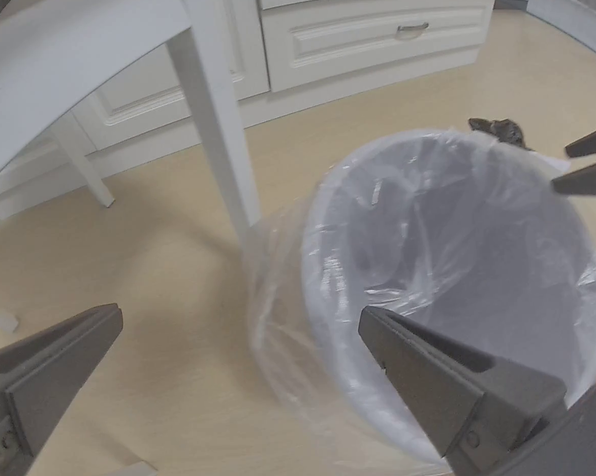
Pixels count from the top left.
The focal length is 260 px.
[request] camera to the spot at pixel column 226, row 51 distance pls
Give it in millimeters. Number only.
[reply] 394
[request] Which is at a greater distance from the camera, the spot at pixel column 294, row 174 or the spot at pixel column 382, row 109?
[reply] spot at pixel column 382, row 109
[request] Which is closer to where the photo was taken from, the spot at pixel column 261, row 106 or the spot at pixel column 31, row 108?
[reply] spot at pixel column 31, row 108
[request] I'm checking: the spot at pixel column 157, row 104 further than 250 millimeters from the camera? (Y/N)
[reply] Y
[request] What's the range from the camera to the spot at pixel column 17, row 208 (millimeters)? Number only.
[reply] 432
